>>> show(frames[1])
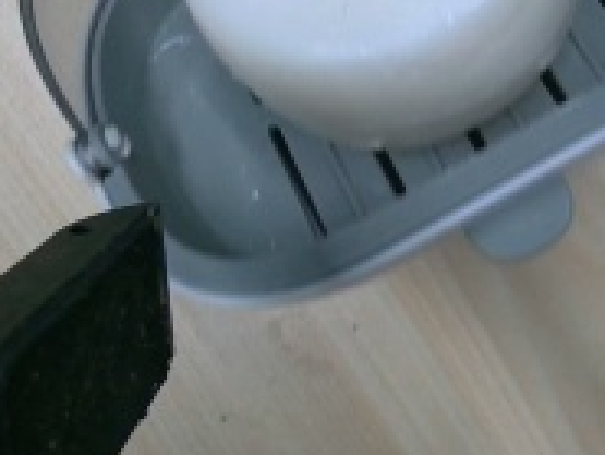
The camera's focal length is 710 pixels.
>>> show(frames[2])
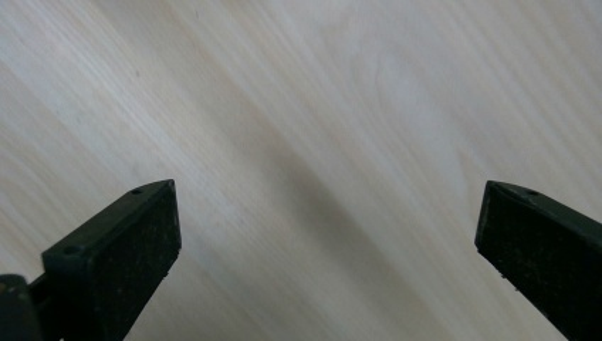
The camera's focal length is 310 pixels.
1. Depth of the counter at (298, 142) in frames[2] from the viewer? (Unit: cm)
The depth is 16.6 cm.
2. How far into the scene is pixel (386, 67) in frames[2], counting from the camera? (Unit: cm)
I'd estimate 16.4 cm.
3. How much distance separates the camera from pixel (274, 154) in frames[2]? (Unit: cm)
It's about 16.6 cm away.
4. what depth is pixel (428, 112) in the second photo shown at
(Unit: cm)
16.8 cm.
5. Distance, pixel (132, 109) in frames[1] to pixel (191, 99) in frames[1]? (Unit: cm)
My estimate is 1.4 cm.
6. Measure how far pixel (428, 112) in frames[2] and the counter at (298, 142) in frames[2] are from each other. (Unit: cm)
7.3 cm
